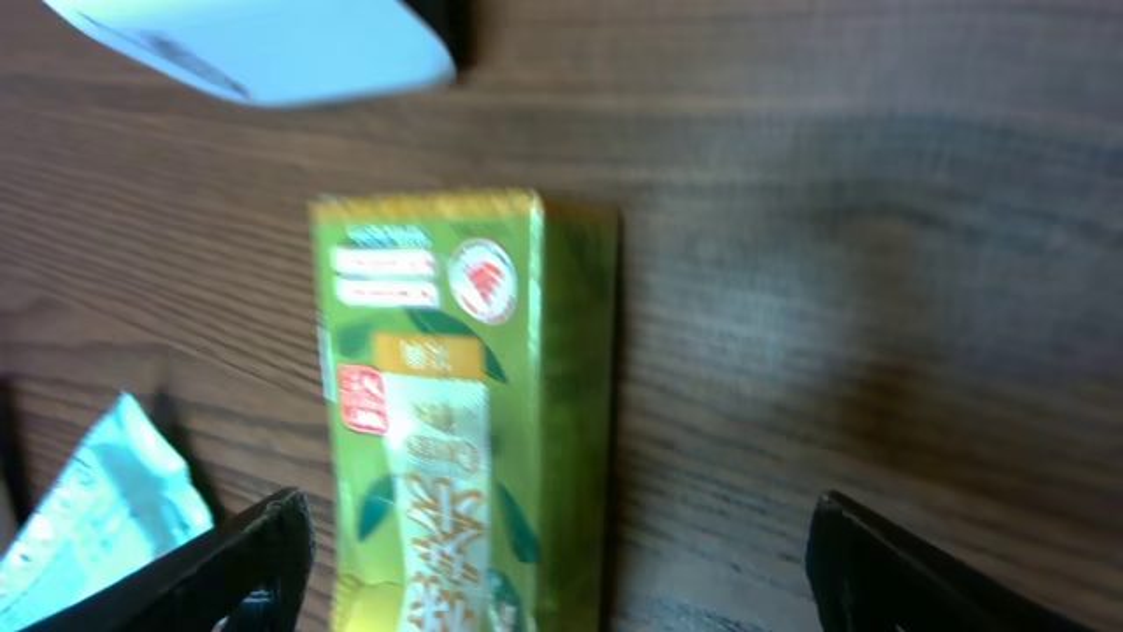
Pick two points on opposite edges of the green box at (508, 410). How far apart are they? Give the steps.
True size ≈ 6.0 cm
Edges: (330, 410), (607, 410)
Size in pixels = 607 - 330 = 277 px
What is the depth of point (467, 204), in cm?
10.3
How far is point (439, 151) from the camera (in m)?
0.149
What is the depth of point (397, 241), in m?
0.110
